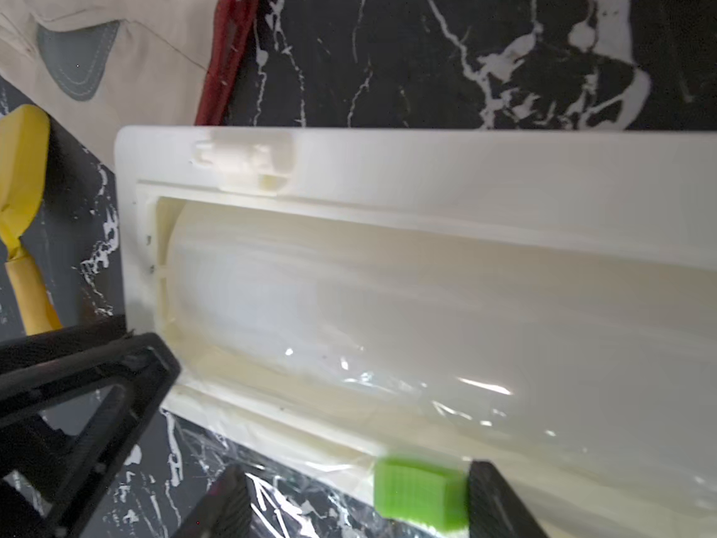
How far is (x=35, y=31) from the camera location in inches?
9.98

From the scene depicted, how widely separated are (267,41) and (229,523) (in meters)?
0.178

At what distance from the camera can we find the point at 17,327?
1.189ft

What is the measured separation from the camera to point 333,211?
0.105 meters

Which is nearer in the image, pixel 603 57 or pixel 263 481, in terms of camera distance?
pixel 603 57

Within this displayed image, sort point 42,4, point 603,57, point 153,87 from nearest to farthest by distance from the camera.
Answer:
point 603,57
point 153,87
point 42,4

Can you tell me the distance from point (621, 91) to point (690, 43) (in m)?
0.020

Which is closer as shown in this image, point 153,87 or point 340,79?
point 340,79

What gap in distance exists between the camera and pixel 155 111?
0.223 metres

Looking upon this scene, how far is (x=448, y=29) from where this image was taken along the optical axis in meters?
0.150

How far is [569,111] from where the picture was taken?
0.137 metres

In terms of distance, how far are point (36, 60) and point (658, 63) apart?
33.0 cm

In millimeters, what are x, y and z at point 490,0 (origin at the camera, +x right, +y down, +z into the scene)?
(46, -87, 142)

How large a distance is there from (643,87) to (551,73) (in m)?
0.027

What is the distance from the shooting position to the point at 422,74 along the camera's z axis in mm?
158

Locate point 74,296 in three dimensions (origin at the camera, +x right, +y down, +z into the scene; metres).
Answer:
(-0.204, 0.018, 0.307)

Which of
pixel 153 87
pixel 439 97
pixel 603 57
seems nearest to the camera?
pixel 603 57

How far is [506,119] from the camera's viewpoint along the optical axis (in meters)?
0.147

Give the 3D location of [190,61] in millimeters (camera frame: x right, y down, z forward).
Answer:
(-82, -95, 202)

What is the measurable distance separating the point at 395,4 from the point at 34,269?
0.942ft

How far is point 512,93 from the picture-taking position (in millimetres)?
144

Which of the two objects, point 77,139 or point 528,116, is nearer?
point 528,116

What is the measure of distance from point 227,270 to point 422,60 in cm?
10.2
